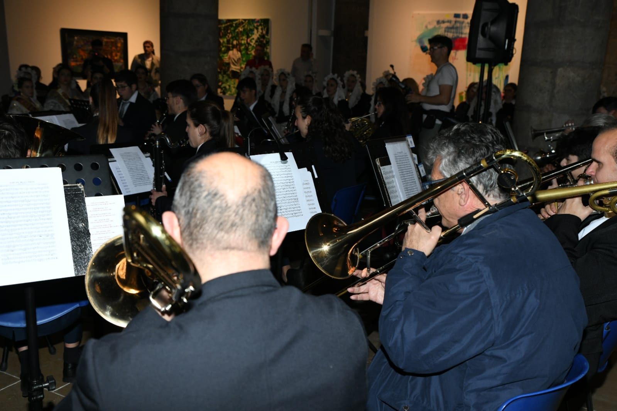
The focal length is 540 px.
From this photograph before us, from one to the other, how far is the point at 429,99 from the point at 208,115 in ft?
10.7

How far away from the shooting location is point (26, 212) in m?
1.86

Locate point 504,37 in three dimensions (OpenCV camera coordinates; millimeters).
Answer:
(1763, -1505, 4816)

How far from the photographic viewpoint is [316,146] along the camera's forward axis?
12.7 feet

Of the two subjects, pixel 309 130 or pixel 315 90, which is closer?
pixel 309 130

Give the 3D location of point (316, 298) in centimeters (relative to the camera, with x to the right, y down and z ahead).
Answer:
(2, 20, 114)

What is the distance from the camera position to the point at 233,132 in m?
3.70

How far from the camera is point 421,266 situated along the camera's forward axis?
1.75 metres

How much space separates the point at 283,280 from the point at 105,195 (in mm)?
1964

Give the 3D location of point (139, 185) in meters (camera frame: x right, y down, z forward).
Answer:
(-1.19, -0.14, 3.79)

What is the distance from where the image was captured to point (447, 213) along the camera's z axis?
73.2 inches

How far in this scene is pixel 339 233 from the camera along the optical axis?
6.98 ft

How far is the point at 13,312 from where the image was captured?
246cm

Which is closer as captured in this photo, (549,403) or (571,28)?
(549,403)

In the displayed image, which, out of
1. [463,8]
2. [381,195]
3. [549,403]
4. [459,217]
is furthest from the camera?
[463,8]

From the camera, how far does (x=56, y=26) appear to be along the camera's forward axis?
9.36m

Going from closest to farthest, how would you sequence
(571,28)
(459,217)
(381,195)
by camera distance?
1. (459,217)
2. (381,195)
3. (571,28)

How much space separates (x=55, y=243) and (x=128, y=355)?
1103mm

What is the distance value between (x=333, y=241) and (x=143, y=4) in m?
9.79

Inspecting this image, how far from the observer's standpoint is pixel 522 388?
1538mm

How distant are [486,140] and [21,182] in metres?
1.61

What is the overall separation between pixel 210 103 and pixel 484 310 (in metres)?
2.65

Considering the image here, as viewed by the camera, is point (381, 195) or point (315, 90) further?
point (315, 90)
